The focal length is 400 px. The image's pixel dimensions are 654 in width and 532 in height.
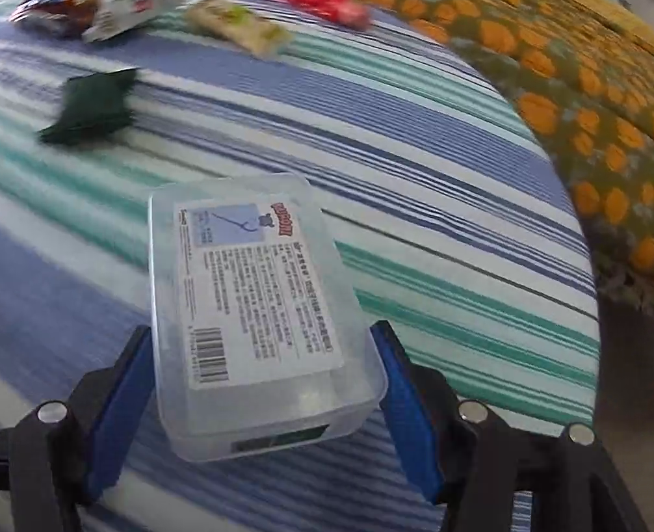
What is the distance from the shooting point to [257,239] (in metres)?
0.119

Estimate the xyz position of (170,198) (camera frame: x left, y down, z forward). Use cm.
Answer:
(5.1, -2.2, 12.2)

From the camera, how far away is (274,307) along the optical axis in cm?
10.8

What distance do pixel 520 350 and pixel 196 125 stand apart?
0.194 metres

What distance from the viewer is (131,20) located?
23.6cm

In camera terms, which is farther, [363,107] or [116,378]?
[363,107]

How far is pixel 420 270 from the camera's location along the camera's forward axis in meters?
0.169

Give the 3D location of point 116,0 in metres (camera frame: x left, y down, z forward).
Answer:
(0.152, -0.201, 0.222)

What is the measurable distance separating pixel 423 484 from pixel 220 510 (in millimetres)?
64

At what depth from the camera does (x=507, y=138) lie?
0.254 meters

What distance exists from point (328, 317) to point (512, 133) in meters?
0.231

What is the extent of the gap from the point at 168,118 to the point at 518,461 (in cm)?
21.7

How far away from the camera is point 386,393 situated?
102 mm

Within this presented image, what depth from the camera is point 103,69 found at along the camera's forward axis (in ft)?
0.711

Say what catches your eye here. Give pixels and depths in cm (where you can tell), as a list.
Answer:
- striped sheet (390,171): 20.4 cm
- clear plastic box (253,307)

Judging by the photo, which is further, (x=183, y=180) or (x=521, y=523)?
(x=183, y=180)

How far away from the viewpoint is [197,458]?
3.85 inches

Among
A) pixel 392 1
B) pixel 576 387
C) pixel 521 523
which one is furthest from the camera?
pixel 392 1
